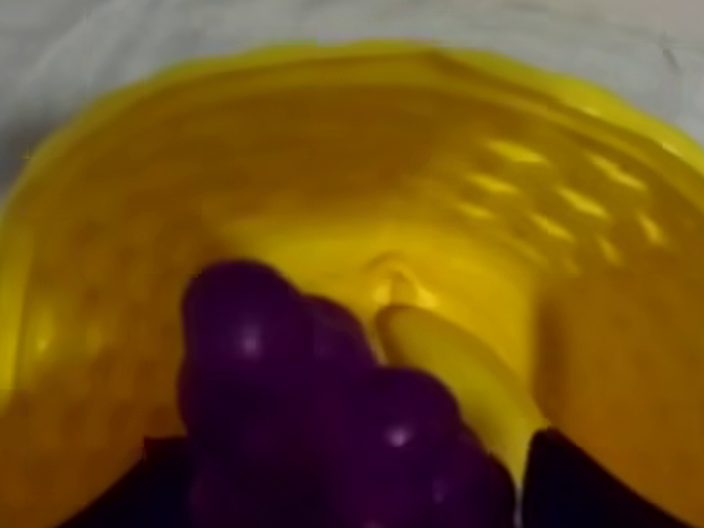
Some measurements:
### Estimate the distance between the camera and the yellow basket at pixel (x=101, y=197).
0.176 m

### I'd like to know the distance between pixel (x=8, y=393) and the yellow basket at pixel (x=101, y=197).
0.057 m

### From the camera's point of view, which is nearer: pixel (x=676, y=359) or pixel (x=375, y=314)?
pixel (x=676, y=359)

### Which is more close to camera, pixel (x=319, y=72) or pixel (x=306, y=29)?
pixel (x=319, y=72)

